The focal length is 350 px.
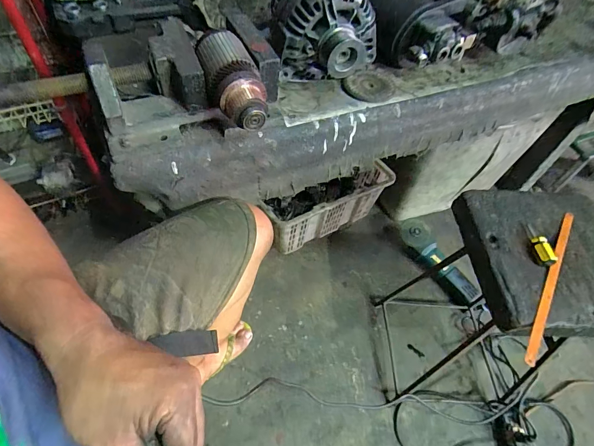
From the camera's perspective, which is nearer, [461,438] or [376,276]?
[461,438]

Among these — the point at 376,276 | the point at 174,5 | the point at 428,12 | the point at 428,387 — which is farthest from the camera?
the point at 376,276

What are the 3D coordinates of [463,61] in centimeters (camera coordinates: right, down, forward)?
(33.7, -32.8, 73.2)

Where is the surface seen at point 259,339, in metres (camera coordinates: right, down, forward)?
(-0.099, 0.303, 0.915)

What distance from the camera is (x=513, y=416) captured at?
843mm

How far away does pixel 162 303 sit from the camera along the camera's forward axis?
17.25 inches

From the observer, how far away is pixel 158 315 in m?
0.43

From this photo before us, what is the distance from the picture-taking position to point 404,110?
2.110ft

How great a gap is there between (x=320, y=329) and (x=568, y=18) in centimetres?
104.1

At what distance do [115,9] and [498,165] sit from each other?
1.03m

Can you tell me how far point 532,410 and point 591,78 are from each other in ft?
2.58

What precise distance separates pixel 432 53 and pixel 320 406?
0.77 metres

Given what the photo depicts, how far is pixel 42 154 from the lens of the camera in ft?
3.20

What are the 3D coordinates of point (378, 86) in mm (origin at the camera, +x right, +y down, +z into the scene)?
(145, -245, 641)

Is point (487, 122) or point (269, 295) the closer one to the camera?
point (487, 122)

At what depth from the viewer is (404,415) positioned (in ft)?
2.75

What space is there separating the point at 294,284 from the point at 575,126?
0.88 meters

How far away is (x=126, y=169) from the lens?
0.48m

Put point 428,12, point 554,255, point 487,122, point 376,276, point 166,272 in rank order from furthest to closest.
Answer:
point 376,276 → point 487,122 → point 428,12 → point 554,255 → point 166,272

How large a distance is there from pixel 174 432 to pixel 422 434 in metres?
0.76

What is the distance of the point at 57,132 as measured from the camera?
3.110 feet

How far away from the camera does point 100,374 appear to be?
9.83 inches
